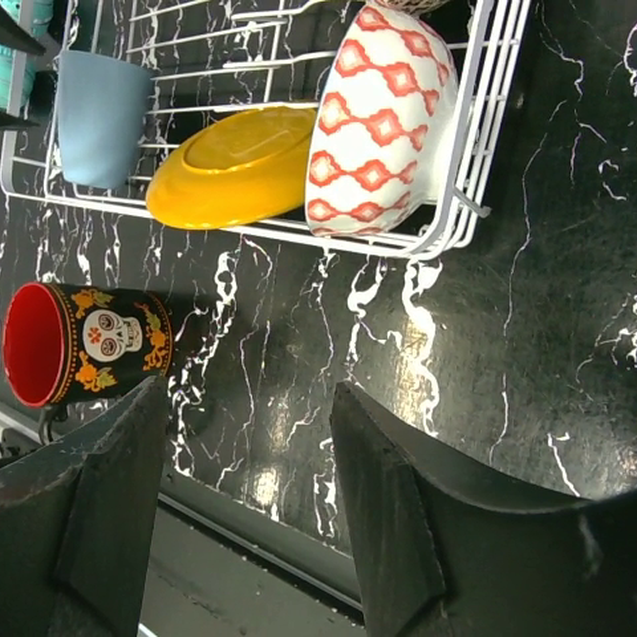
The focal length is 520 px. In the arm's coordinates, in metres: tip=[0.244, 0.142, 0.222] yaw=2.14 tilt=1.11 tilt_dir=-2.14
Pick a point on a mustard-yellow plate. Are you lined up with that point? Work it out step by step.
Mustard-yellow plate: at (238, 173)
Going straight down, the gripper lands at: (478, 375)
Error right in the image: about -0.086 m
Error up in the image: about 0.112 m
Image right, in the arm's axes = (cos(yaw), sin(yaw)) = (cos(2.14), sin(2.14)) = (-0.539, 0.842)
Image up, in the arm's axes = (-sin(yaw), cos(yaw)) = (-0.842, -0.539)
Move = error right * image right + error up * image up = -0.086 * (-0.539, 0.842) + 0.112 * (-0.842, -0.539) = (-0.048, -0.133) m
Target = tip + move = (0.244, 0.142) + (-0.048, -0.133) = (0.196, 0.009) m
Length of the move = sqrt((-0.048)^2 + (-0.133)^2) = 0.141 m
Lined up (within 0.02 m)? 0.141 >= 0.02, so no
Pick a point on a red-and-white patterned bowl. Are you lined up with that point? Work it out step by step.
Red-and-white patterned bowl: at (376, 165)
Going straight down, the gripper lands at: (478, 375)
Error right in the image: about -0.001 m
Error up in the image: about 0.093 m
Image right, in the arm's axes = (cos(yaw), sin(yaw)) = (cos(2.14), sin(2.14)) = (-0.539, 0.842)
Image up, in the arm's axes = (-sin(yaw), cos(yaw)) = (-0.842, -0.539)
Move = error right * image right + error up * image up = -0.001 * (-0.539, 0.842) + 0.093 * (-0.842, -0.539) = (-0.078, -0.051) m
Target = tip + move = (0.244, 0.142) + (-0.078, -0.051) = (0.166, 0.091) m
Length of the move = sqrt((-0.078)^2 + (-0.051)^2) = 0.093 m
Lined up (within 0.02 m)? 0.093 >= 0.02, so no
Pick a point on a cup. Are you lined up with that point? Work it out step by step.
Cup: at (102, 92)
Going straight down, the gripper lands at: (478, 375)
Error right in the image: about -0.260 m
Error up in the image: about 0.234 m
Image right, in the arm's axes = (cos(yaw), sin(yaw)) = (cos(2.14), sin(2.14)) = (-0.539, 0.842)
Image up, in the arm's axes = (-sin(yaw), cos(yaw)) = (-0.842, -0.539)
Move = error right * image right + error up * image up = -0.260 * (-0.539, 0.842) + 0.234 * (-0.842, -0.539) = (-0.057, -0.345) m
Target = tip + move = (0.244, 0.142) + (-0.057, -0.345) = (0.187, -0.203) m
Length of the move = sqrt((-0.057)^2 + (-0.345)^2) = 0.350 m
Lined up (within 0.02 m)? 0.350 >= 0.02, so no
